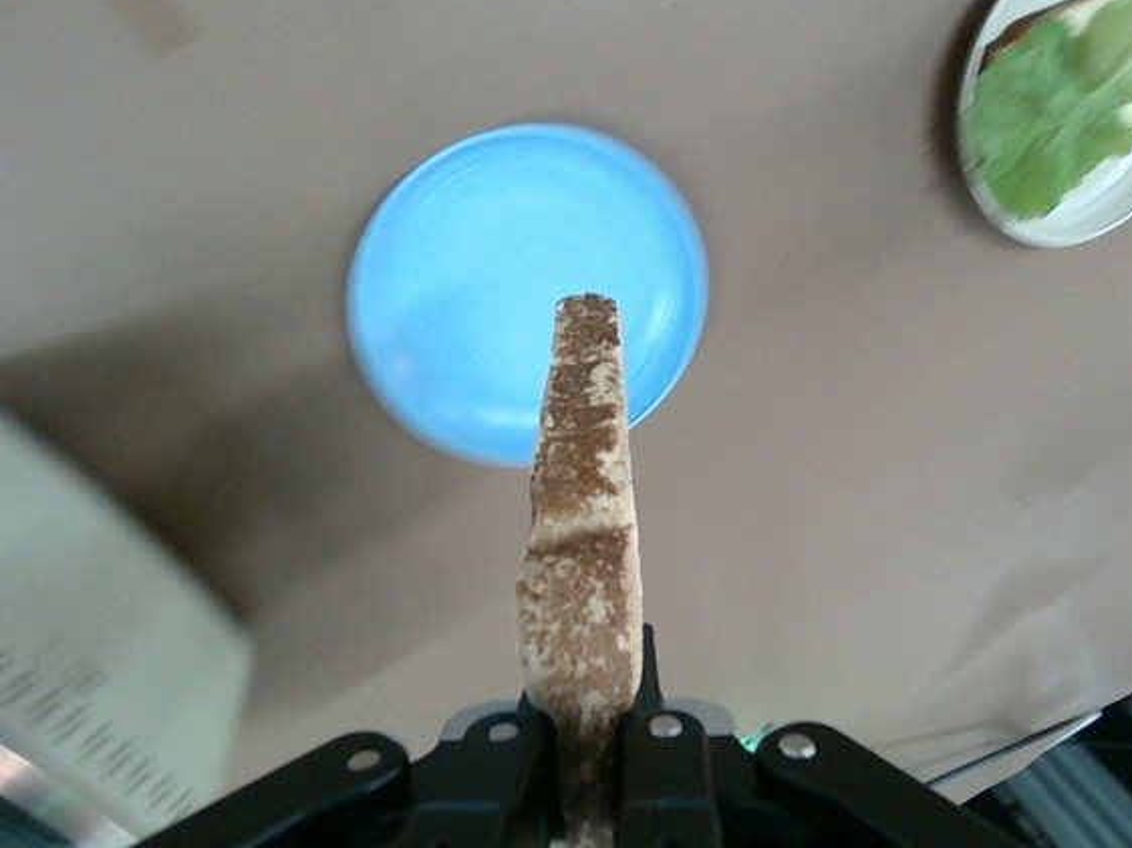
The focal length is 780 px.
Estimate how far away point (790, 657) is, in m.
0.647
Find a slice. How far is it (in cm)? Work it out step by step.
Position in the image: (579, 581)
Endpoints: (522, 571), (639, 571)
Size in pixels = 639 − 522 = 117 px
Physical size ≈ 1.9 cm
Distance from the camera = focal length × physical size / size in pixels = 780 × 1.9 / 117 = 12.7 cm
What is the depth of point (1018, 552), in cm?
68.2
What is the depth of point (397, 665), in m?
0.535
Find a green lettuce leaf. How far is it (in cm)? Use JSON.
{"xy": [1040, 123], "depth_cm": 48.5}
